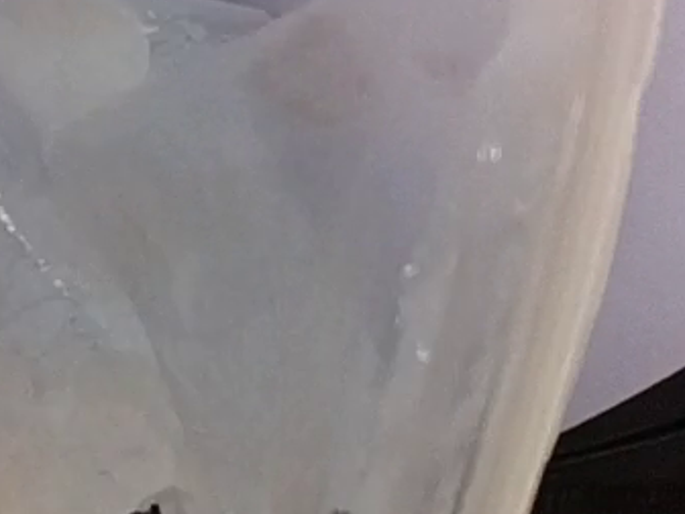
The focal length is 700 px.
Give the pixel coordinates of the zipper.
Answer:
(577, 321)

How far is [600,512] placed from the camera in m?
0.14

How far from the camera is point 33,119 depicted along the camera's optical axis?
0.41 metres

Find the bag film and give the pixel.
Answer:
(270, 321)

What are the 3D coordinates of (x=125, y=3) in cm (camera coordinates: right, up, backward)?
(-16.8, 19.8, -49.8)

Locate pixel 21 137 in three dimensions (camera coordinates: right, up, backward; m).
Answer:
(-0.199, 0.072, -0.394)

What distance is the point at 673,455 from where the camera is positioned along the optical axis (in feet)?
0.44

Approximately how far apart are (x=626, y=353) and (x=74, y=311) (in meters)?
0.45

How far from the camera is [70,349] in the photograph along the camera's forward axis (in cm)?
37.8

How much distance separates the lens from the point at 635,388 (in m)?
0.59

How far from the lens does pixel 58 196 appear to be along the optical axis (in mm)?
404

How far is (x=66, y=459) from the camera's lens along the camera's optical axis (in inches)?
13.85

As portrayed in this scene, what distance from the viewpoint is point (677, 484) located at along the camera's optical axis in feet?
0.42
